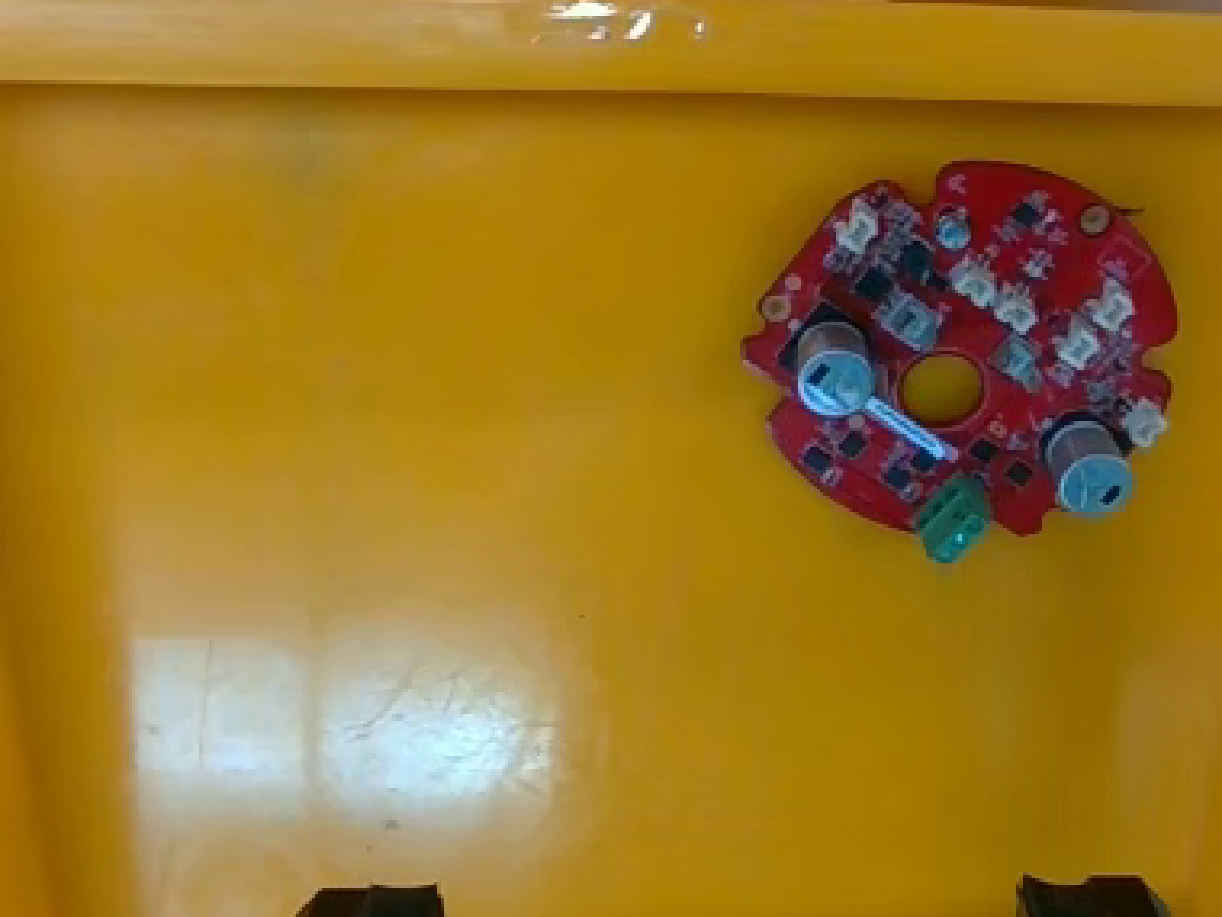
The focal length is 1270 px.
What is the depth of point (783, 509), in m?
0.298
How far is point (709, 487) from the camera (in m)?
0.295
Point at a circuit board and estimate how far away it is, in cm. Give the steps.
Position in the image: (1053, 304)
Edge pixels: (747, 340), (1146, 351)
Size in the image = sqrt((1146 - 747)^2 + (351 - 340)^2) = 399 px
Real size: about 8.8 cm
Distance = focal length * real size / size in the image = 1270 * 8.8 / 399 = 28.0 cm
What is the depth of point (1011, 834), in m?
0.337
